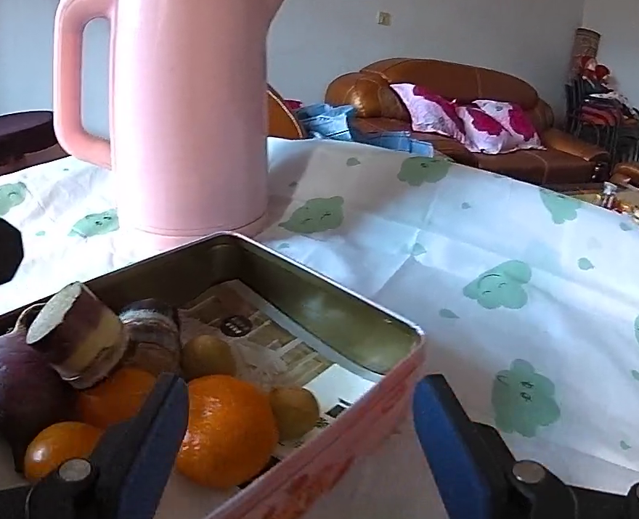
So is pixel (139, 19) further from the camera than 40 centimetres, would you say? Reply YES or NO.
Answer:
NO
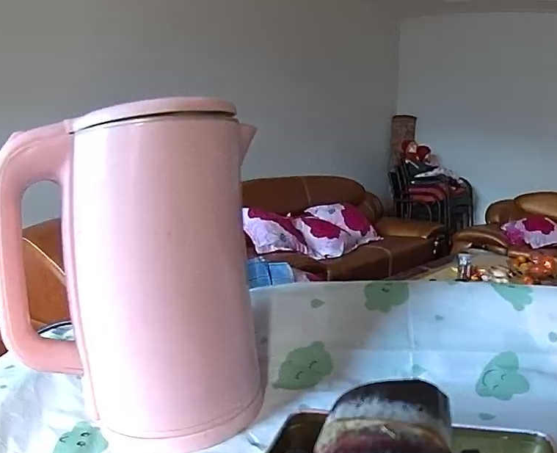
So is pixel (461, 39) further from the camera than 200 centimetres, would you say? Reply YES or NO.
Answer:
YES
